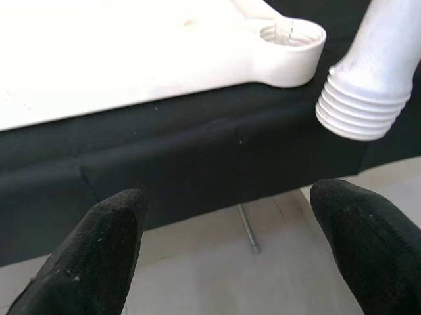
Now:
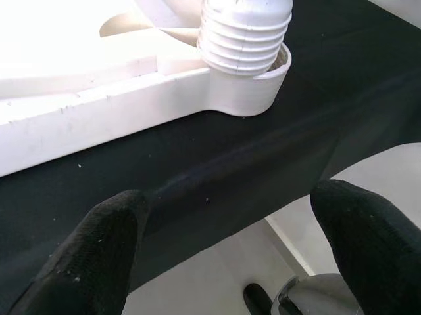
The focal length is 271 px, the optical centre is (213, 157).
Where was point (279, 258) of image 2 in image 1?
[335, 289]
